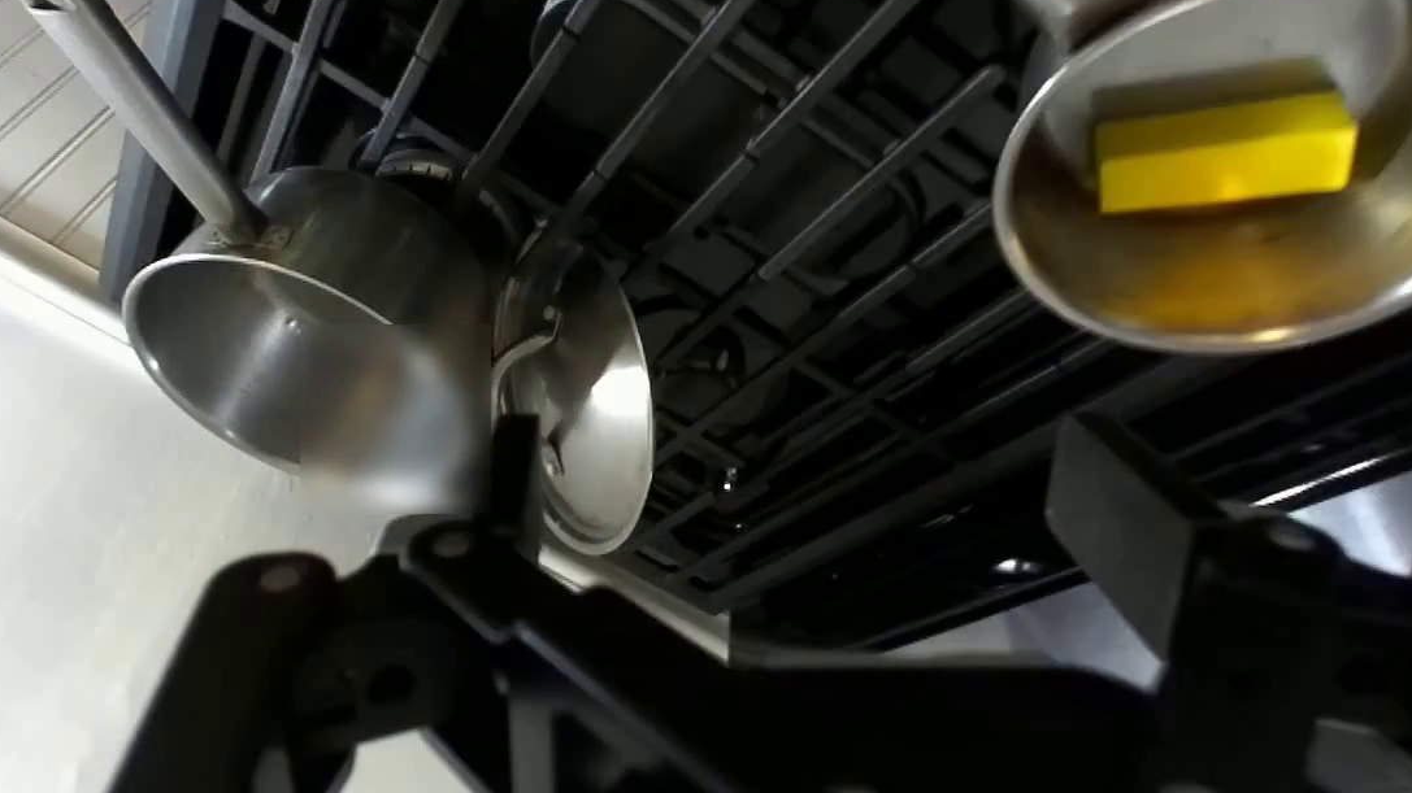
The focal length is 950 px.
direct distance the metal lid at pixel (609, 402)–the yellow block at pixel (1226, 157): 0.294 metres
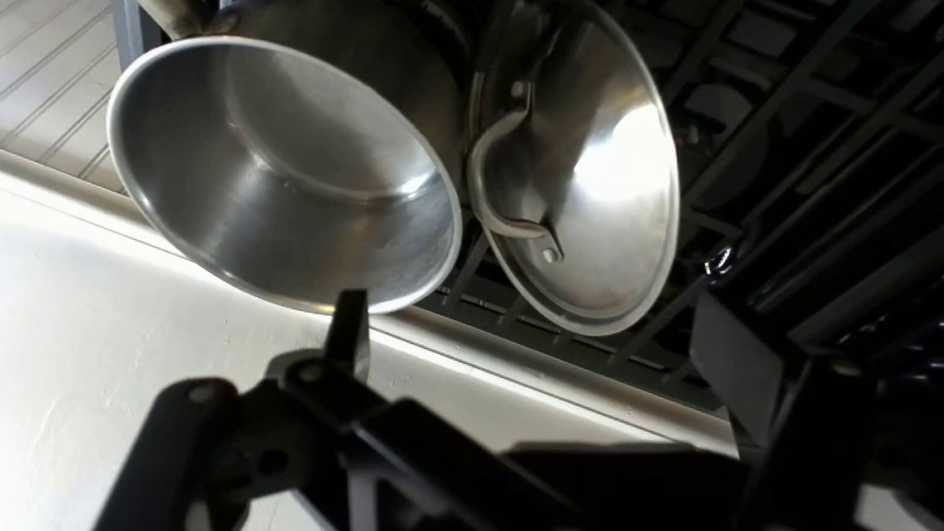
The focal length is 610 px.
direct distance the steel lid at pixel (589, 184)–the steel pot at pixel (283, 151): 0.218 metres
